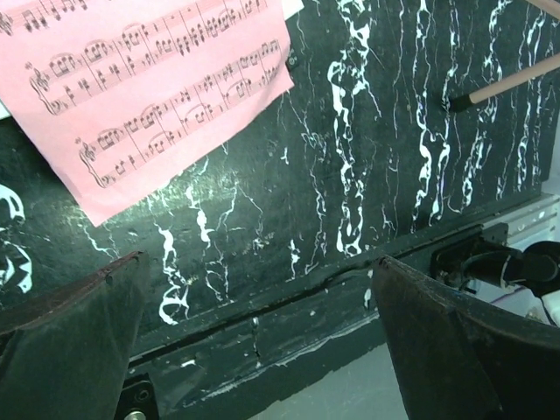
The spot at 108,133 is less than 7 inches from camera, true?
no
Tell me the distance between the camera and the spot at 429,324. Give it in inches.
4.0
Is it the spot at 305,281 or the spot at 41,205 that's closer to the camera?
spot at 41,205
